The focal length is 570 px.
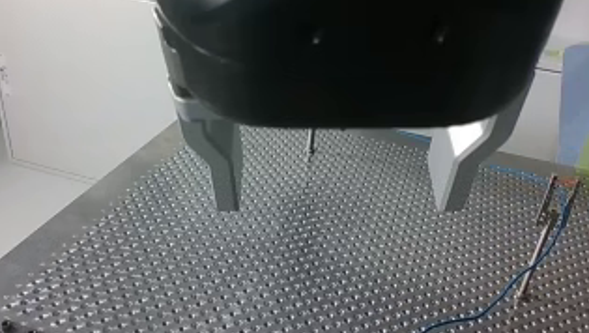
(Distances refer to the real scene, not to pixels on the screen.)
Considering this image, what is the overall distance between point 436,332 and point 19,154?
73.30 inches

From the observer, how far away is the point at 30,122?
78.33 inches

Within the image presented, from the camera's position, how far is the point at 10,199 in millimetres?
1927

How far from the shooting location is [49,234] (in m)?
0.706

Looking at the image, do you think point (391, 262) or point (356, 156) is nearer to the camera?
point (391, 262)

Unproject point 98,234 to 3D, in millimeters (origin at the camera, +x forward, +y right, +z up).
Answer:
(713, -247, -86)

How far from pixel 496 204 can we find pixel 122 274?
1.822ft

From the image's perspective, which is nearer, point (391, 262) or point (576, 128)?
point (391, 262)

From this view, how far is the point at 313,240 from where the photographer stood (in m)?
0.747

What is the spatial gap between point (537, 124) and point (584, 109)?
178 mm

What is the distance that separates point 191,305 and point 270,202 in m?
0.234

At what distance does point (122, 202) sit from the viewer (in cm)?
78.1

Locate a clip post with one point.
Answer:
[541, 240]

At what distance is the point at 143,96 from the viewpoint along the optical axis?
179.3 centimetres

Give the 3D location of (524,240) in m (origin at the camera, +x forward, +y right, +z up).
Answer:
(0.796, 0.322, -0.104)

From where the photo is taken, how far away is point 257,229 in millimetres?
757

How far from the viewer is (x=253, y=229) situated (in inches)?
29.77

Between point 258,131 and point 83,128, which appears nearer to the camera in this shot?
point 258,131
